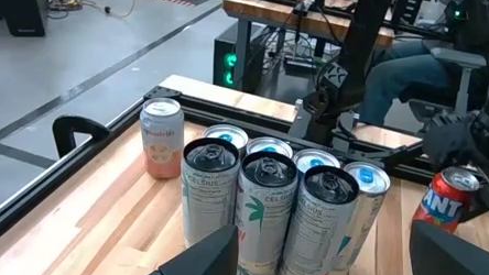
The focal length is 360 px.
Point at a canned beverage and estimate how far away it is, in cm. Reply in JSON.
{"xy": [210, 154], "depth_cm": 34.8}
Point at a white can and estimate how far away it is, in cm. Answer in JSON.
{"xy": [162, 114], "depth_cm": 52.9}
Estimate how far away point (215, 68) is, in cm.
223.7
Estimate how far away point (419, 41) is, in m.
1.790
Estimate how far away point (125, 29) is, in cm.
334.9
